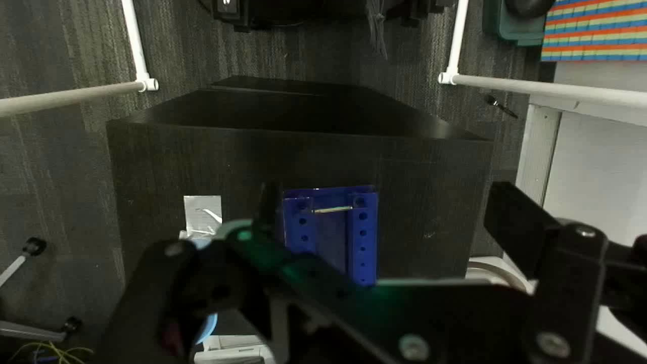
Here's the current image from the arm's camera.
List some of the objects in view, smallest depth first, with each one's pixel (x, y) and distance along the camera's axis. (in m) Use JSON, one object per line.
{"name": "blue plastic block", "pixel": [338, 225], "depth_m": 0.493}
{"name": "white pipe frame", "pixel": [9, 106], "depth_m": 0.728}
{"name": "colorful striped box", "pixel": [575, 30], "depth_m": 1.105}
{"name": "dark green bin", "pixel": [497, 20], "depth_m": 1.226}
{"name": "white pipe frame", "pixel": [451, 76], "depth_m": 1.340}
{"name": "white plastic object", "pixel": [446, 78], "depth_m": 1.343}

